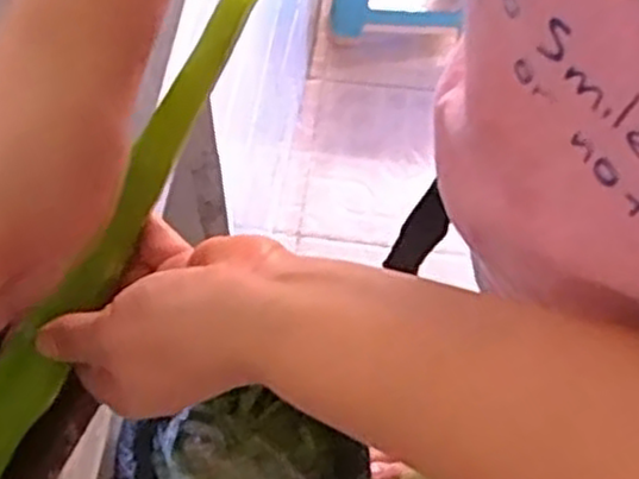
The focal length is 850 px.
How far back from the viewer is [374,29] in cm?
140.1

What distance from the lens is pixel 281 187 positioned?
1.313m

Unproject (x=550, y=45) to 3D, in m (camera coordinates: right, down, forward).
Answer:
(0.067, -0.057, 0.254)

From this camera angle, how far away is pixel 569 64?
0.819 feet

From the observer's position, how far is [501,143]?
1.053 ft

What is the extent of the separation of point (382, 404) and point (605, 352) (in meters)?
0.069

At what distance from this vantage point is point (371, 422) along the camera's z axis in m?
0.282

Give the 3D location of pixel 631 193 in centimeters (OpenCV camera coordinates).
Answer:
(8.8, -1.4, 25.3)

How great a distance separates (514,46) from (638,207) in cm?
6.3

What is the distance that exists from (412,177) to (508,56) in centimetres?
101.6

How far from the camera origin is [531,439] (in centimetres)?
26.5

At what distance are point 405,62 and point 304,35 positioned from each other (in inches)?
6.78

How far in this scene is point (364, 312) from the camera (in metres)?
0.300

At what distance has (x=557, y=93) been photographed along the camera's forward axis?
26.4 centimetres

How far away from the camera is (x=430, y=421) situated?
27.7cm

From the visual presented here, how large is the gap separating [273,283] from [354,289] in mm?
29

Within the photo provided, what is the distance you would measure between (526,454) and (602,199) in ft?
0.259

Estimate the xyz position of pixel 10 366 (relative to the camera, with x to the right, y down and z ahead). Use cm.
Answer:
(-13.4, 5.5, 36.6)
